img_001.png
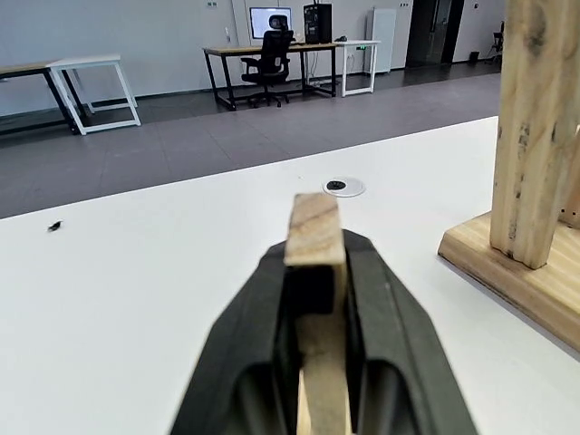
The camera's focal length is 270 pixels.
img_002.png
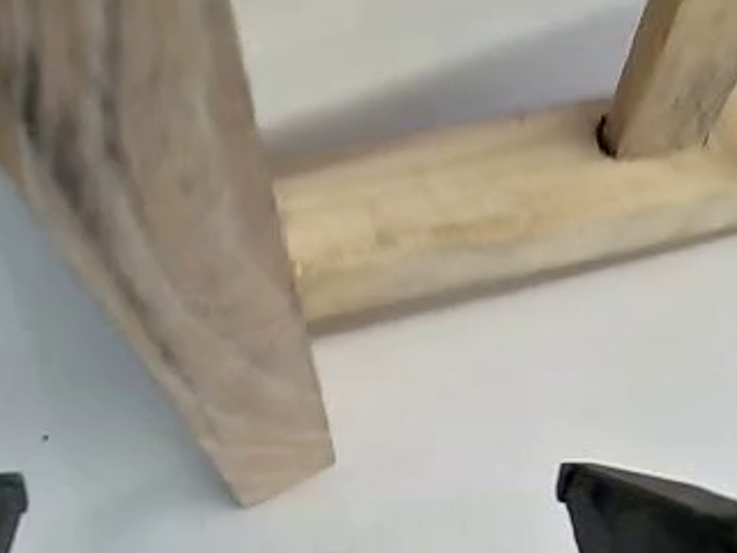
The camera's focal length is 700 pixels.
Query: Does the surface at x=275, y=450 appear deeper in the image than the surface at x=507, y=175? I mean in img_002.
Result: Nope
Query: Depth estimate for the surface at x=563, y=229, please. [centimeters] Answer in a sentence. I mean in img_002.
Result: The depth at the surface at x=563, y=229 is 17.8 cm.
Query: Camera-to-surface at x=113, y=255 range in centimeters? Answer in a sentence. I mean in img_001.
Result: The depth of the surface at x=113, y=255 is 25.6 cm.
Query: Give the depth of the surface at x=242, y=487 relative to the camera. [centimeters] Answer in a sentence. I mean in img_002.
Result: The picture puts the surface at x=242, y=487 at a depth of 13.9 cm.
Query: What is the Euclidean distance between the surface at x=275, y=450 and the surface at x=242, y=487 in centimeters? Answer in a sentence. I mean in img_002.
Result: The surface at x=275, y=450 and the surface at x=242, y=487 are 1.2 cm apart.
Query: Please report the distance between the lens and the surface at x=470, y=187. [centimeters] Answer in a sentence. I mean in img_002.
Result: Relative to the camera, the surface at x=470, y=187 sits at a depth of 18.3 cm.
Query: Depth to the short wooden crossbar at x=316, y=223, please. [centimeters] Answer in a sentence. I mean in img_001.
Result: The short wooden crossbar at x=316, y=223 lies at roughly 7.4 cm from the camera.
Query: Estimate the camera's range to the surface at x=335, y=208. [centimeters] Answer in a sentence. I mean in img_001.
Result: The surface at x=335, y=208 is at a depth of 8.0 cm.
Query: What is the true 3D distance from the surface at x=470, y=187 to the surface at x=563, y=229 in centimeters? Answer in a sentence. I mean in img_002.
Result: The distance separating the surface at x=470, y=187 and the surface at x=563, y=229 is roughly 2.5 cm.
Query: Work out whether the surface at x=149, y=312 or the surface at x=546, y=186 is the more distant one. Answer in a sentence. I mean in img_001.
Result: Between the surface at x=149, y=312 and the surface at x=546, y=186, the more distant from the lens is the surface at x=149, y=312.
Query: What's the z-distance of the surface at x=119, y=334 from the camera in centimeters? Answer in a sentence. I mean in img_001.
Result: From the lens, the surface at x=119, y=334 is about 19.4 cm away.
